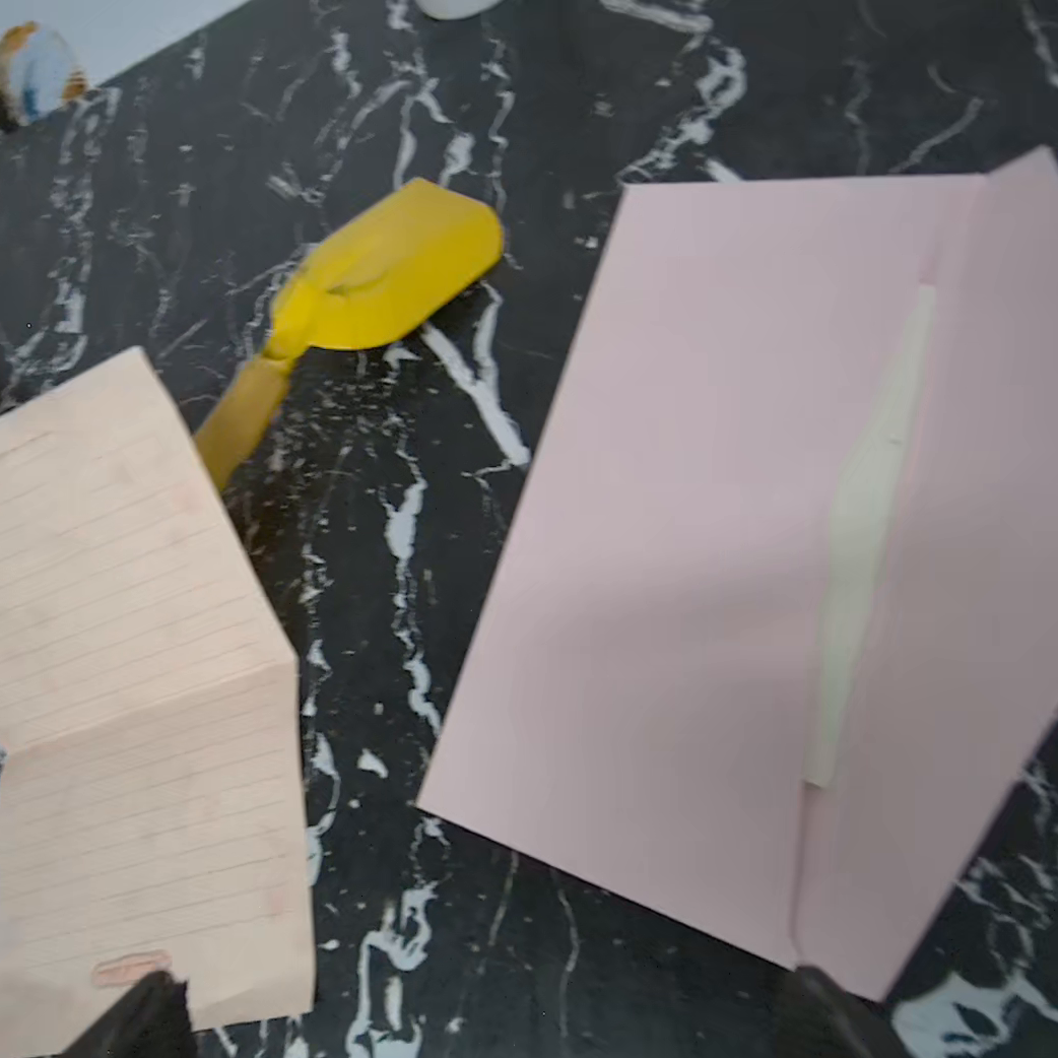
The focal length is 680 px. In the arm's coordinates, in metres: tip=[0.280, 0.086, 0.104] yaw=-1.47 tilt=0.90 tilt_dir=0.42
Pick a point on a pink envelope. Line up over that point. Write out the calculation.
Pink envelope: at (748, 544)
Where the gripper would land: (619, 957)
Gap right in the image ≈ 0.044 m
Gap up in the image ≈ 0.102 m
Image right, in the arm's axes = (cos(yaw), sin(yaw)) = (cos(-1.47), sin(-1.47)) = (0.101, -0.995)
Image up, in the arm's axes = (-sin(yaw), cos(yaw)) = (0.995, 0.101)
Move = gap right × image right + gap up × image up = 0.044 × (0.101, -0.995) + 0.102 × (0.995, 0.101) = (0.106, -0.033) m
Goal = tip + move = (0.280, 0.086) + (0.106, -0.033) = (0.386, 0.053) m
Length of the move = √(0.106² + (-0.033)²) = 0.111 m
Lined up before moving (within 0.02 m)? 0.111 ≥ 0.02, so no
